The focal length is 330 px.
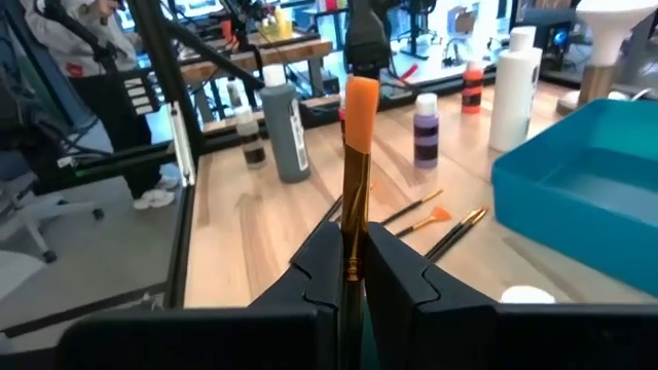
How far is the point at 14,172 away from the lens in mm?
1688

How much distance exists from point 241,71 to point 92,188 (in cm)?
242.4

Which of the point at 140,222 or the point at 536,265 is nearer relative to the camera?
the point at 536,265

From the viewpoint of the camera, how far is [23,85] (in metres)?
0.535

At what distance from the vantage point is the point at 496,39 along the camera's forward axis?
4132mm

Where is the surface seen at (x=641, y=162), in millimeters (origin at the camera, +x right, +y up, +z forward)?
(390, 24, 411)

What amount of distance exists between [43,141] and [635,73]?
384.3cm

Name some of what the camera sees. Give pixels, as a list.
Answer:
- orange-tipped brush (358, 134)

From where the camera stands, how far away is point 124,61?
1.538 meters

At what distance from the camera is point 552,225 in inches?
11.93

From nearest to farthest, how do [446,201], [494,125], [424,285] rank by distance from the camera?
1. [424,285]
2. [446,201]
3. [494,125]

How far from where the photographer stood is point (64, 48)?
1.402 m

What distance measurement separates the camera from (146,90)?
1524 mm

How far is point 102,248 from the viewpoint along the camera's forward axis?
178.3cm

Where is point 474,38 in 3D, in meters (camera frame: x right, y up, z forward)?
(1.939, 1.894, 4.380)

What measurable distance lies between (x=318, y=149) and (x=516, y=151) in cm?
31.3

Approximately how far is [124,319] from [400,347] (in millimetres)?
53

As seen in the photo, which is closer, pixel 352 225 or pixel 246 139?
pixel 352 225
